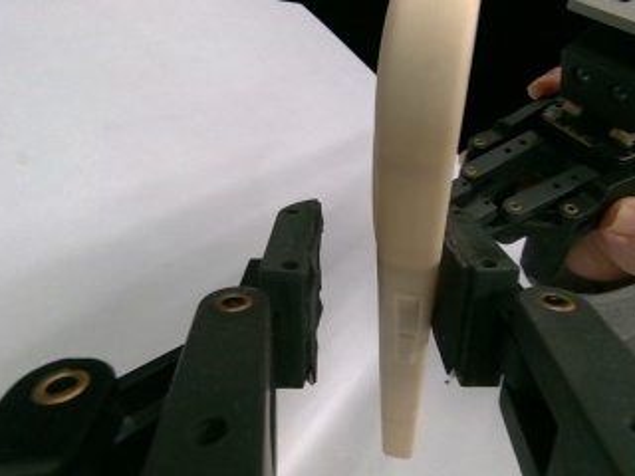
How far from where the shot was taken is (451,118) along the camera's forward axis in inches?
2.49

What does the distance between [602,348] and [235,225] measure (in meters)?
0.245

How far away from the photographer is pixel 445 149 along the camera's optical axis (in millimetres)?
66

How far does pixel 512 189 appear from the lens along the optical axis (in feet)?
0.713

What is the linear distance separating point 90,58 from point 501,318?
1.093 ft

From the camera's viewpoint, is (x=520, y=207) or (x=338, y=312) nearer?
(x=520, y=207)

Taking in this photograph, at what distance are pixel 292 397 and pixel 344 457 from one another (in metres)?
0.041

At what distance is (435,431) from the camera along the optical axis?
26.6 centimetres

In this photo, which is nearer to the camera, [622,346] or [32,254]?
[622,346]

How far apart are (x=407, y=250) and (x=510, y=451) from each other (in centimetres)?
27.5

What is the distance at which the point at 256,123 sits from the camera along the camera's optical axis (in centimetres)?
36.0

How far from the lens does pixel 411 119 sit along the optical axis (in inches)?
2.53

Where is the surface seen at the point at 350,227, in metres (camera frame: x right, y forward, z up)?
(0.026, 0.341, 0.009)

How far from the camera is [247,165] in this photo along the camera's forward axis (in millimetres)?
325

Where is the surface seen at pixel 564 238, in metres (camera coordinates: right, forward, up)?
(0.107, 0.180, 0.000)

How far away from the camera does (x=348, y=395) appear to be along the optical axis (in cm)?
25.1

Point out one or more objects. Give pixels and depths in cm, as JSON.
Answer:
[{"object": "case", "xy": [417, 199], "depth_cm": 7.2}]

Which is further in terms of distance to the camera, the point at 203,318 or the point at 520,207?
the point at 520,207
